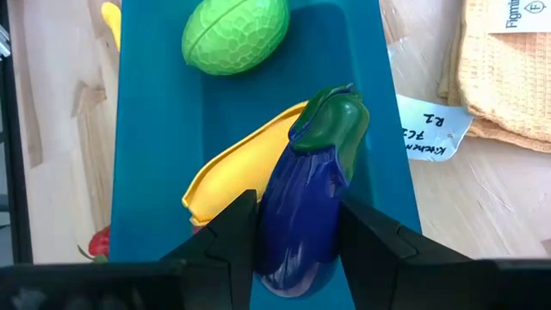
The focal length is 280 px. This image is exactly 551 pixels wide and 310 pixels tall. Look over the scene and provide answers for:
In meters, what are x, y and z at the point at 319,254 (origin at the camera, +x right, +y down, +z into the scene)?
(0.014, 0.031, 0.087)

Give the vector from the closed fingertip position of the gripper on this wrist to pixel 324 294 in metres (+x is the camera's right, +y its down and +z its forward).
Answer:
(0.017, 0.060, 0.046)

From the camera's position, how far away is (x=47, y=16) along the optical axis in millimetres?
271

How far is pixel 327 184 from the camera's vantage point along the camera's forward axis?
85 mm

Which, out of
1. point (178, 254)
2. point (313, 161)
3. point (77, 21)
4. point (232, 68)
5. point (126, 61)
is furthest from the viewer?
point (77, 21)

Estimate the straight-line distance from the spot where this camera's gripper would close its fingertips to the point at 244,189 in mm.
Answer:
23

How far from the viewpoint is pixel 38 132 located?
24.5cm

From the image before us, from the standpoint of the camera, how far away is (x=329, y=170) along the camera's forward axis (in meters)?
0.084

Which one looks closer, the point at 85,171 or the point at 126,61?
the point at 126,61

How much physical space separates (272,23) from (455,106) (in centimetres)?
10.6

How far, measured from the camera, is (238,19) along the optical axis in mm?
146

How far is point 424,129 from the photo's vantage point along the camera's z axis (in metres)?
0.148

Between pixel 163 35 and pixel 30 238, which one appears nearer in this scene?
pixel 163 35

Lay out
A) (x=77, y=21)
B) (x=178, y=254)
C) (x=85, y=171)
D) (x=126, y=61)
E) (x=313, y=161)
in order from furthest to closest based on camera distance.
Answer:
(x=77, y=21)
(x=85, y=171)
(x=126, y=61)
(x=313, y=161)
(x=178, y=254)

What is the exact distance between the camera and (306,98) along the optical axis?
179mm

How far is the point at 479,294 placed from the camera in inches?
1.61

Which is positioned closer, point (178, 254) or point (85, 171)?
point (178, 254)

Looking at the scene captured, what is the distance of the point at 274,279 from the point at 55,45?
0.992ft

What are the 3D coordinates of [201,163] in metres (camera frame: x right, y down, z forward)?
(-0.050, 0.006, 0.190)

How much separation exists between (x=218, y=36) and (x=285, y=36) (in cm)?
5.8

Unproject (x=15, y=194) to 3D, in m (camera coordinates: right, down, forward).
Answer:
(-0.223, 0.035, 0.239)

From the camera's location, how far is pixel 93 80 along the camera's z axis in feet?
0.779

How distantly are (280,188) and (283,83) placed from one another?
0.372 feet

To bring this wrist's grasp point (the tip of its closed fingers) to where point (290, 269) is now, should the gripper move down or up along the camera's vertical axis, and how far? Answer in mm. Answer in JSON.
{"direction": "down", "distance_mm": 17}

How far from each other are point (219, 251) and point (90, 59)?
25.7 cm

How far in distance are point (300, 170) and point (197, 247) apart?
37mm

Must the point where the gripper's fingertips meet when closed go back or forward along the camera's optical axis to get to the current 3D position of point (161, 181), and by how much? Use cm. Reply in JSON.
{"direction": "forward", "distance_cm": 4.3}
